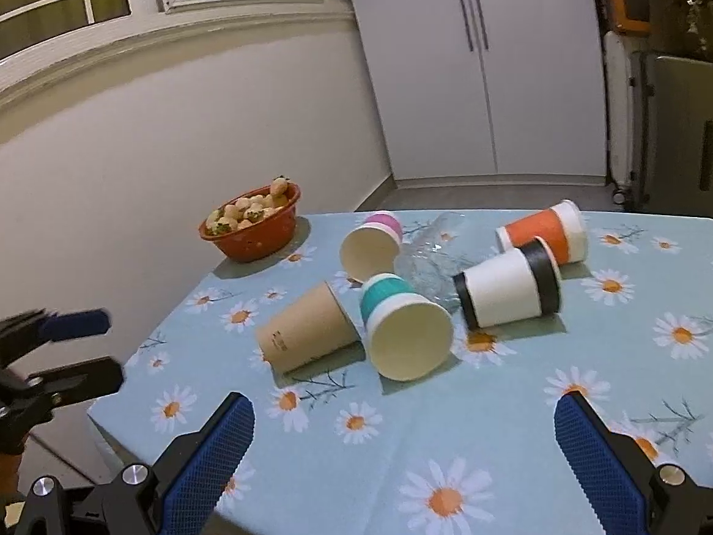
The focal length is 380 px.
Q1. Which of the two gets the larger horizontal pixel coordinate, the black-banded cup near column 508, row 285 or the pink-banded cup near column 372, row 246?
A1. the black-banded cup

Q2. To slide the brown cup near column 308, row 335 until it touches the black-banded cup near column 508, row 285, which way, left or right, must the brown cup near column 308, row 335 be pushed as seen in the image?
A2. right

